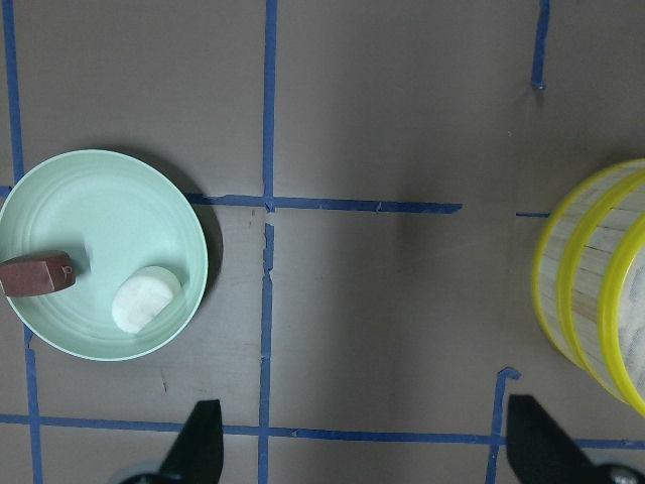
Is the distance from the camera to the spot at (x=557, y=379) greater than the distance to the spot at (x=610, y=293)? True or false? True.
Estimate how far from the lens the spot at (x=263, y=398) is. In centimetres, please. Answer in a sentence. I'd say 48.4 centimetres.
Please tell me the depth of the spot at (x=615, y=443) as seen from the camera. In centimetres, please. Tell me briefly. About 48.6 centimetres.
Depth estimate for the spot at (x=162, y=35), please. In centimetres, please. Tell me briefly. About 42.8 centimetres from the camera.
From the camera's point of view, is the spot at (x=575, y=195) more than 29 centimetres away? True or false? True.
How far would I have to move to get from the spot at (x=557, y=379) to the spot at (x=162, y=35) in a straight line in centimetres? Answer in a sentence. My estimate is 50.9 centimetres.
